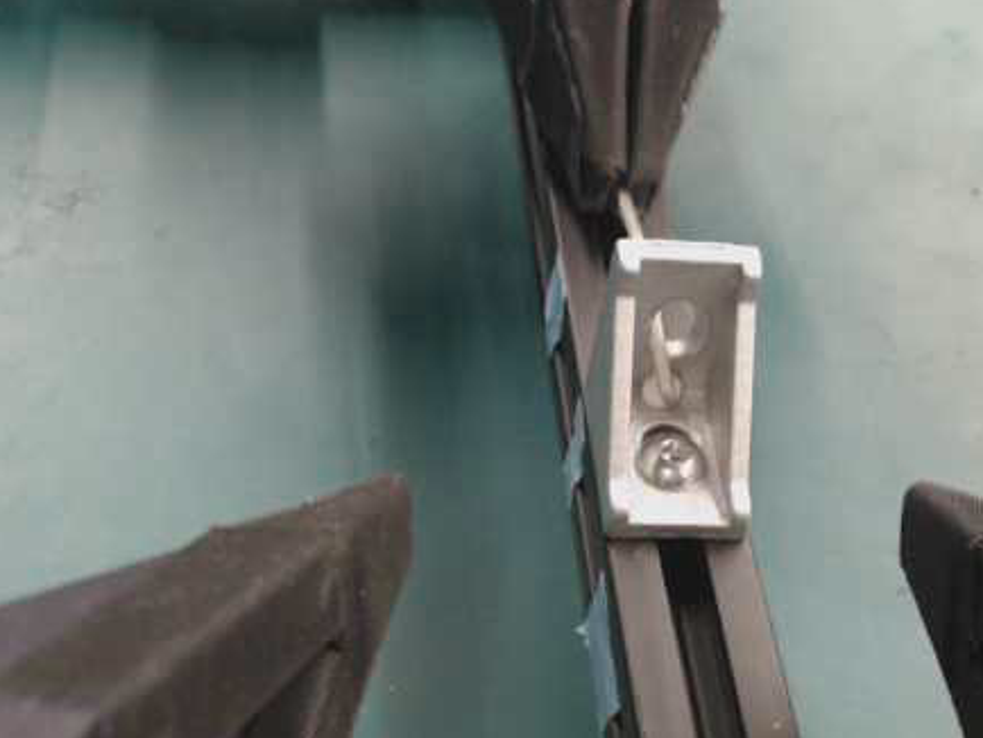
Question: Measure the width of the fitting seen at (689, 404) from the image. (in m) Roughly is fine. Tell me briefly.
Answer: Side to side, the width of the fitting seen at (689, 404) is about 0.02 metres.

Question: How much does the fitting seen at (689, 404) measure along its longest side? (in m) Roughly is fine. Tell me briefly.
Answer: At its longest, the fitting seen at (689, 404) measures roughly 0.04 metres.

